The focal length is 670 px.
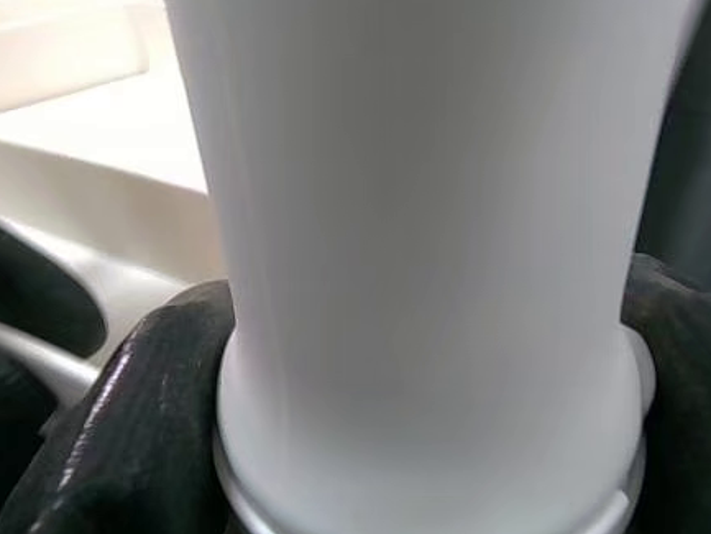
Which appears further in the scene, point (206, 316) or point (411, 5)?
point (206, 316)

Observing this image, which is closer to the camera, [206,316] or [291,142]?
[291,142]

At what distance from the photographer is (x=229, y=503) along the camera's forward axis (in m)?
0.065

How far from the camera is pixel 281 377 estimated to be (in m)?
0.059

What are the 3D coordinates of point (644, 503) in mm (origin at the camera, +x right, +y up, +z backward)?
(28, -23, -65)

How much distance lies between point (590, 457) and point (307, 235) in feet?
0.108

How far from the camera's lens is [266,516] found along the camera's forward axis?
0.061m

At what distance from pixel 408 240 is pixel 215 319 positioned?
0.029 meters

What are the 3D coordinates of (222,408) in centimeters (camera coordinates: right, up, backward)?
(-1.3, -1.4, -6.5)

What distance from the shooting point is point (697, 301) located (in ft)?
0.224

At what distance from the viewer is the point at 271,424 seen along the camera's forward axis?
0.202 ft

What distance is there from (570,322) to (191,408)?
35 millimetres

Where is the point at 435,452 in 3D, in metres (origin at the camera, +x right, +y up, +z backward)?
(0.007, -0.016, -0.058)

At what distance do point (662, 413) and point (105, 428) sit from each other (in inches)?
2.01

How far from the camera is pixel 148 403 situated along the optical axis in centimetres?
6.1

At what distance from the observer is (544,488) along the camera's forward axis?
0.059m

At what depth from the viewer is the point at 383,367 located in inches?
2.17

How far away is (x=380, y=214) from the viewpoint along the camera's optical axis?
2.02 inches

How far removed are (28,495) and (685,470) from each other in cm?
5.7

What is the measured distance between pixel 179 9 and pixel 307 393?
3.4 cm
